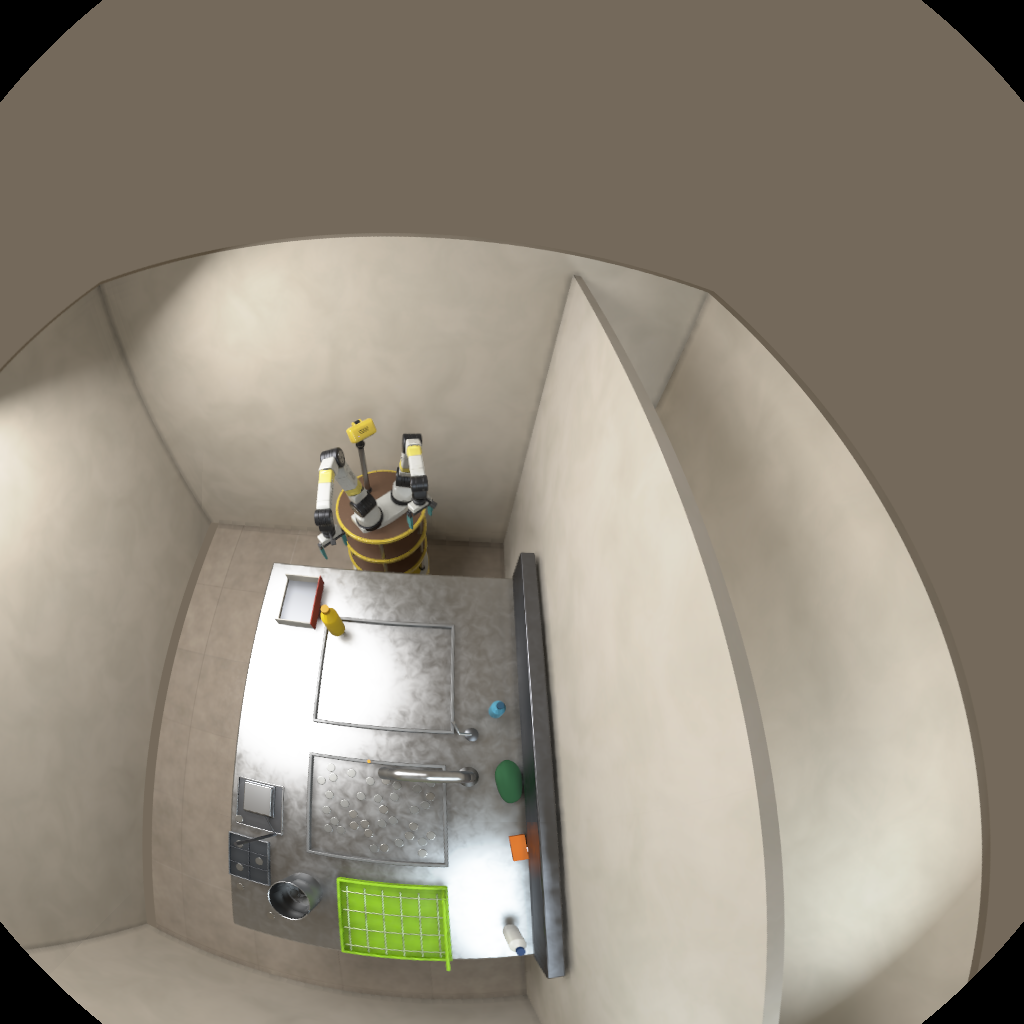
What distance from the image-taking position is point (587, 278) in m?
1.652

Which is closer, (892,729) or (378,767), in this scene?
(892,729)

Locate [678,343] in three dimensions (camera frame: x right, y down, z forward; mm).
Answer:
(928, -940, 1934)

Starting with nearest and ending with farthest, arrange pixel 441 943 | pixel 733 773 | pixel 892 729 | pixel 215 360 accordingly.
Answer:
pixel 733 773 < pixel 892 729 < pixel 441 943 < pixel 215 360

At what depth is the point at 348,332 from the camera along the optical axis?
180.0cm

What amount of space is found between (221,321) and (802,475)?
2.844 m

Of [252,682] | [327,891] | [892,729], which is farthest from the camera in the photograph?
[252,682]

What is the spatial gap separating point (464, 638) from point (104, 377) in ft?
9.214

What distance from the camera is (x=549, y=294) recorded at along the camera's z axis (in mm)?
1722

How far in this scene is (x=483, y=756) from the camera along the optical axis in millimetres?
1622

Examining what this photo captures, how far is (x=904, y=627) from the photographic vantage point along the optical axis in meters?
0.676

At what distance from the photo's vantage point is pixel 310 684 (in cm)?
167.4

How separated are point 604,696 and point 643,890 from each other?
597mm

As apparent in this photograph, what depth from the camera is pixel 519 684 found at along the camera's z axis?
6.030ft

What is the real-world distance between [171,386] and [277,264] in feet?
4.062

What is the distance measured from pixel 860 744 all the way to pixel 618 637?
2.968 feet

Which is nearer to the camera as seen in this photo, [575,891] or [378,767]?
[575,891]

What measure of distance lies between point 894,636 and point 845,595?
0.235 meters

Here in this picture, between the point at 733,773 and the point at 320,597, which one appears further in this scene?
the point at 320,597

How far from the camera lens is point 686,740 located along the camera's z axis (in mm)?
645

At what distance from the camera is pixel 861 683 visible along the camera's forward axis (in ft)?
2.577

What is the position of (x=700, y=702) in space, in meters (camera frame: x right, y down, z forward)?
(0.357, 0.361, 0.630)

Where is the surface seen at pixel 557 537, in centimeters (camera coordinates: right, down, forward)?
(20.1, 11.2, 173.3)
